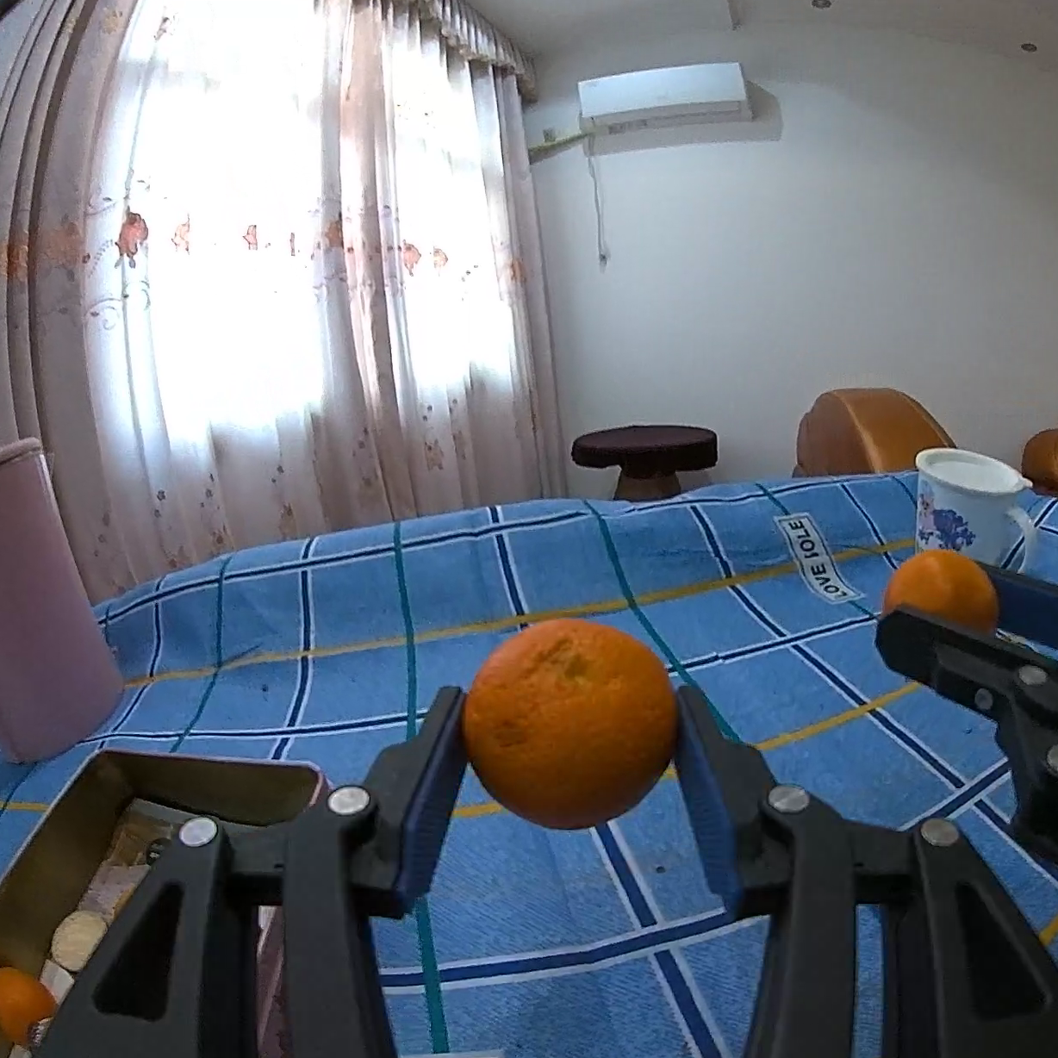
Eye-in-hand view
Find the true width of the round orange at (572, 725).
4.2 cm
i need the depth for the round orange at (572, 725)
9.5 cm
